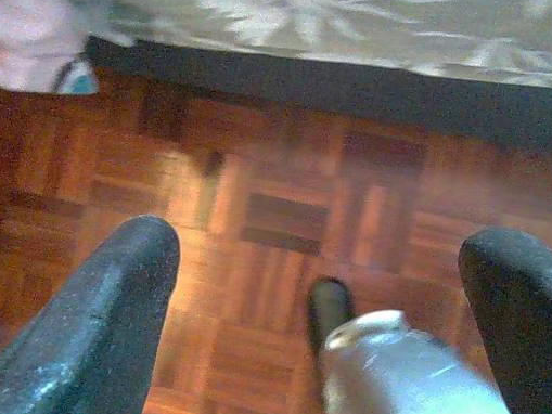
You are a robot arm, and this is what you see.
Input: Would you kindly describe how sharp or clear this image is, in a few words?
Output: Blurry and grainy
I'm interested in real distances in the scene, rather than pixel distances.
Input: Quick check: how far is the spot at pixel (484, 172) from the spot at pixel (268, 360)?
Output: Close to 0.448 m.
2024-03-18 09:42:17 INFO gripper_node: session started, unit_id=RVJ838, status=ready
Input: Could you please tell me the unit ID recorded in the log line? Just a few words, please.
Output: RVJ838
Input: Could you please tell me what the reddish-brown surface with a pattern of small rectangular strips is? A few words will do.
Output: A wooden parquet floor
Input: I'd like to know the distance between the parquet floor at pixel (101, 157) and the spot at pixel (522, 34).
Output: About 0.627 m, straight-line.
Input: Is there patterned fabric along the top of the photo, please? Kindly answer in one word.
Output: Yes
